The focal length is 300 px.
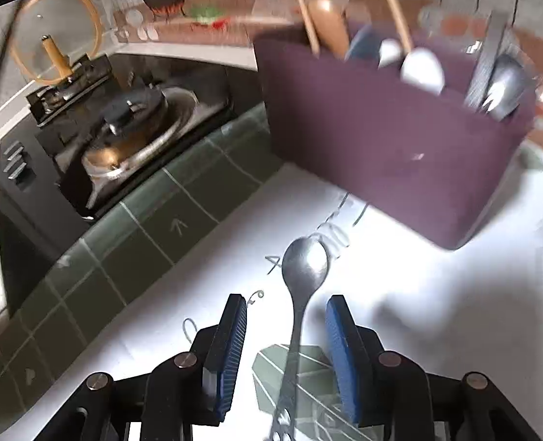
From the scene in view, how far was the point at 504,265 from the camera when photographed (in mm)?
160

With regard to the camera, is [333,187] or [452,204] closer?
[452,204]

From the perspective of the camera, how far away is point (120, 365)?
16.3 centimetres

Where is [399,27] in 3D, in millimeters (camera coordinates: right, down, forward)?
(87, -135, 162)

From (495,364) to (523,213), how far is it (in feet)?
0.427

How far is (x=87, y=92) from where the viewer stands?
503 millimetres

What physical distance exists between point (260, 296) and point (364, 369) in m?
0.116

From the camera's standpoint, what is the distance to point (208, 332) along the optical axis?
0.094 m

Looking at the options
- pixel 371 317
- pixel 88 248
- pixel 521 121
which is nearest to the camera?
pixel 521 121

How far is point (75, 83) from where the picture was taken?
0.511 m

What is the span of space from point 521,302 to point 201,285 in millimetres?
220

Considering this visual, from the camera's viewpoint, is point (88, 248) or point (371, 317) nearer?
point (371, 317)

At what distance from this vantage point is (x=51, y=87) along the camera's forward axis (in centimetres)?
51.0

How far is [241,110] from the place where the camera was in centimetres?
30.5

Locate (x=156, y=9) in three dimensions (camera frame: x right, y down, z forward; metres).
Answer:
(-0.281, -0.506, 0.547)

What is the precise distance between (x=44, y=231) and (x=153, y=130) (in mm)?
164

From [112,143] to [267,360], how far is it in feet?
0.839

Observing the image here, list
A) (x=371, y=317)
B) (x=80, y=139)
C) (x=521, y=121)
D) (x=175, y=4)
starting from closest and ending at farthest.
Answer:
(x=521, y=121) → (x=371, y=317) → (x=80, y=139) → (x=175, y=4)

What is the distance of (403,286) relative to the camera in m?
0.169

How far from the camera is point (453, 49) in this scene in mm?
152

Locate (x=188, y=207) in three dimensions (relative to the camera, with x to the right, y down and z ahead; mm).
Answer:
(-66, -11, 233)

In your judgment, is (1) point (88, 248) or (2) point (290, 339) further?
(1) point (88, 248)

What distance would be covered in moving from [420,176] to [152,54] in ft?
2.121
